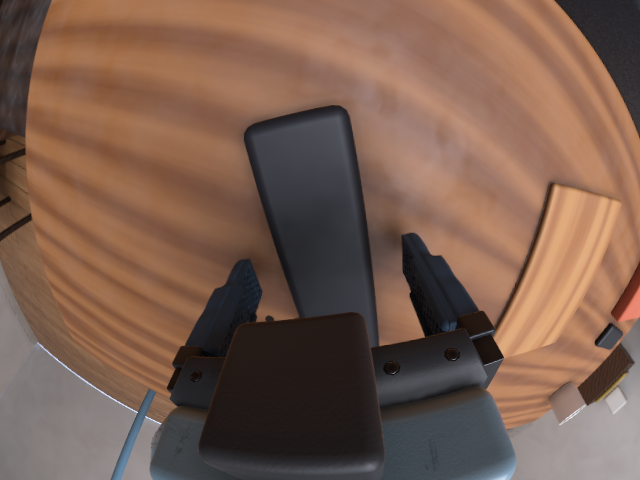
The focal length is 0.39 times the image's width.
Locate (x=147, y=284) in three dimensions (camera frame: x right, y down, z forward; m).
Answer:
(-0.162, 0.042, 0.195)

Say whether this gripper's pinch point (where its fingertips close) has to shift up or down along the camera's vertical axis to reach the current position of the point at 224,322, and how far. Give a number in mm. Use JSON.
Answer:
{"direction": "down", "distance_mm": 22}

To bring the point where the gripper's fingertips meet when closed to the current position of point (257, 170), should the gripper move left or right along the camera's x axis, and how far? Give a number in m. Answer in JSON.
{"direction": "left", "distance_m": 0.039}

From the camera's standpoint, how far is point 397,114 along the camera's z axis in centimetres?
13.0

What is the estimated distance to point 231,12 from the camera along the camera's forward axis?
0.100m

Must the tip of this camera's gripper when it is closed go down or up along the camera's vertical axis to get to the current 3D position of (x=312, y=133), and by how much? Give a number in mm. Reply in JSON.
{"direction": "up", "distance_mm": 71}

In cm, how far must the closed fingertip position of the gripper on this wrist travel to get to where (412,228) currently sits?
6.3

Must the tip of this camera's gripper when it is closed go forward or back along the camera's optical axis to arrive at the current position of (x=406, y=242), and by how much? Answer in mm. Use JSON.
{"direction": "back", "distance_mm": 21}

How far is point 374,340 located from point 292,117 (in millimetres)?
173

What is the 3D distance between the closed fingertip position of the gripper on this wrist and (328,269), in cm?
0.3

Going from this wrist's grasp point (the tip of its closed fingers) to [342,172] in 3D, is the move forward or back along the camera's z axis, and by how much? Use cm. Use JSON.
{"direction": "back", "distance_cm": 2.8}

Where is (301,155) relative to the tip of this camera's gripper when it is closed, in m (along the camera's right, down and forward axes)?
(-0.014, -0.060, -0.031)

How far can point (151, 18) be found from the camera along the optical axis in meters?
0.094

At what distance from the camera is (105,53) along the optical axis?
0.329 ft

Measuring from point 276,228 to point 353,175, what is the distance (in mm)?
54

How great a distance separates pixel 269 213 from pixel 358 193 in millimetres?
52

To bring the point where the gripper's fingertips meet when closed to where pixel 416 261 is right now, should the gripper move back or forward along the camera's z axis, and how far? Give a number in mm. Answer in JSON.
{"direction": "back", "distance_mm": 39}

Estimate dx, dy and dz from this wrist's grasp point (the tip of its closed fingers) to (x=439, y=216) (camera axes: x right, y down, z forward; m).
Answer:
(0.077, -0.032, 0.001)

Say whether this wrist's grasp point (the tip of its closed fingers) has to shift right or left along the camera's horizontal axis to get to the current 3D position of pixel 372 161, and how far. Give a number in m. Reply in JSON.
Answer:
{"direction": "right", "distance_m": 0.027}

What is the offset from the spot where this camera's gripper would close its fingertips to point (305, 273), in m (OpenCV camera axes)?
(-0.014, 0.005, 0.003)
